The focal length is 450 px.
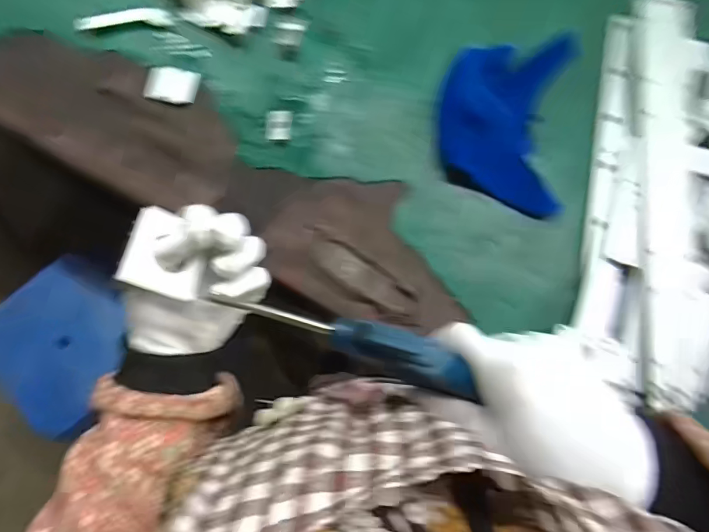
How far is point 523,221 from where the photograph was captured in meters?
0.532

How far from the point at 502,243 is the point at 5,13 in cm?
65.5

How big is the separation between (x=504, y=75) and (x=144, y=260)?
1.457 ft

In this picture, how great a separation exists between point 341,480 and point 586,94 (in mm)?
562

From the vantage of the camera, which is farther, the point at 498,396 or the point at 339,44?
the point at 339,44

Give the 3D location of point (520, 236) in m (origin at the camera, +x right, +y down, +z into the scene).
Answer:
(0.192, -0.034, 0.525)

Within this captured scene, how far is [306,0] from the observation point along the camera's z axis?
0.549m

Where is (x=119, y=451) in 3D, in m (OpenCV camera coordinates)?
(-0.158, 0.125, 0.305)

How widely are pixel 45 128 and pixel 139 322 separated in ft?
1.294

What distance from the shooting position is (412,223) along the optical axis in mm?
533

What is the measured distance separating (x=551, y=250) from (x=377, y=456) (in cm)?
39.1

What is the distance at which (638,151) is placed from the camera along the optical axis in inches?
19.92

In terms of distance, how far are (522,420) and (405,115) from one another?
0.414m

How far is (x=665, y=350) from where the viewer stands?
0.490 meters

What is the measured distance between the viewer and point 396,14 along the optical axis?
1.846ft

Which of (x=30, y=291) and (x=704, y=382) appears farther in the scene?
(x=30, y=291)

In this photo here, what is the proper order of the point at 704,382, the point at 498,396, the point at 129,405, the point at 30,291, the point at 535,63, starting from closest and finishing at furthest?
1. the point at 498,396
2. the point at 129,405
3. the point at 704,382
4. the point at 535,63
5. the point at 30,291

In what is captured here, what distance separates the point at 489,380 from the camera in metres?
0.241

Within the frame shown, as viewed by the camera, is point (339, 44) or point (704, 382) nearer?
point (704, 382)

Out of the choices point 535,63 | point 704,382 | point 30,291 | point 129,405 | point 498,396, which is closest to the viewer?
point 498,396

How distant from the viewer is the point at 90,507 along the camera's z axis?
0.282m

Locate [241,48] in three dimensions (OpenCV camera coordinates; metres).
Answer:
(-0.138, -0.264, 0.554)

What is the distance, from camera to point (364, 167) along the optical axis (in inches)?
21.52
